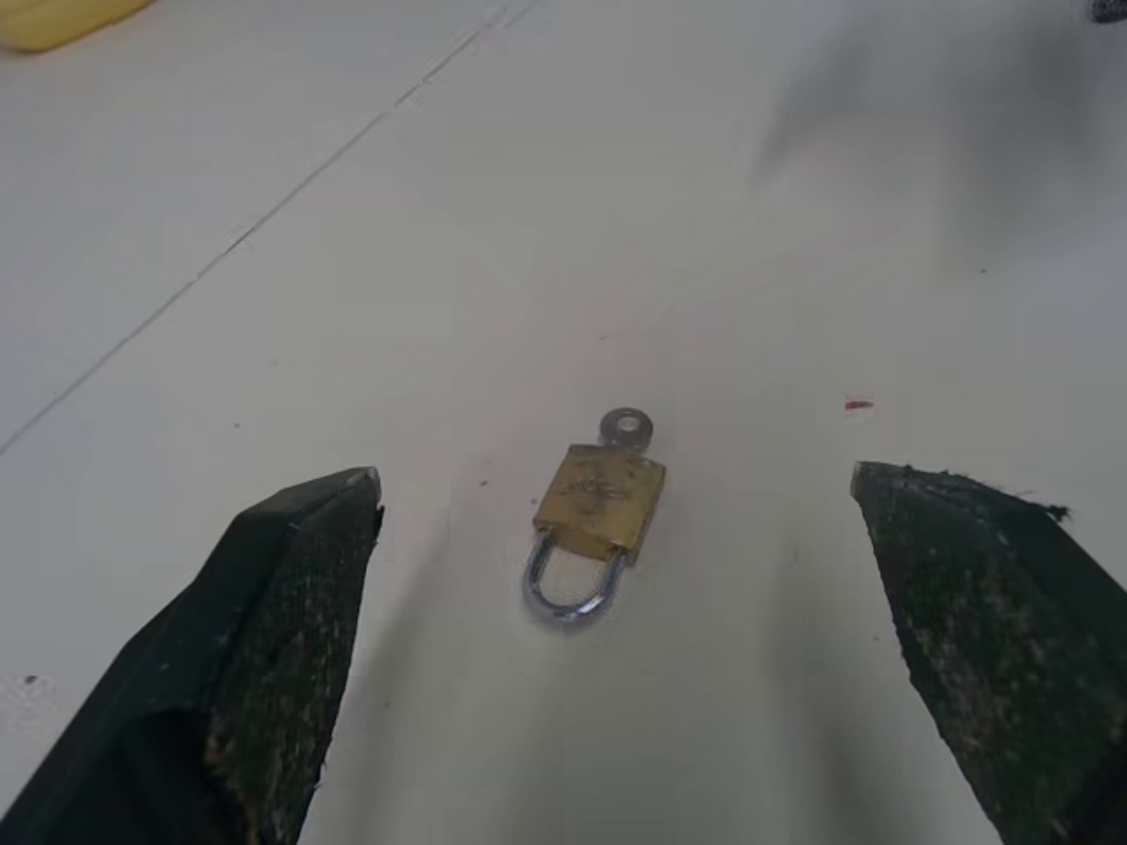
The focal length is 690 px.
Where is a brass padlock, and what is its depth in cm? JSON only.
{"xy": [601, 500], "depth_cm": 15.0}
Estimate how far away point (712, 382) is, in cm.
17.8
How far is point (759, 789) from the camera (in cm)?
11.4
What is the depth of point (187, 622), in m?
0.06
